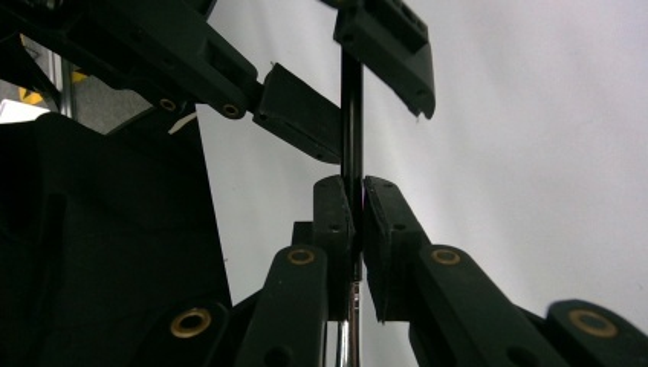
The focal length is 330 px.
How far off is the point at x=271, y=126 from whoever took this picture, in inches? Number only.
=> 4.7
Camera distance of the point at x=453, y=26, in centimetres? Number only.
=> 19.1
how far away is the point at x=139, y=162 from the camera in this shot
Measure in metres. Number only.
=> 0.270
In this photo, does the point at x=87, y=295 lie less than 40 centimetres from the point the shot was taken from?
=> yes
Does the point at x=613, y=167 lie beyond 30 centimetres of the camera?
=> no
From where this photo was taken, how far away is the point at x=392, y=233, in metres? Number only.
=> 0.073
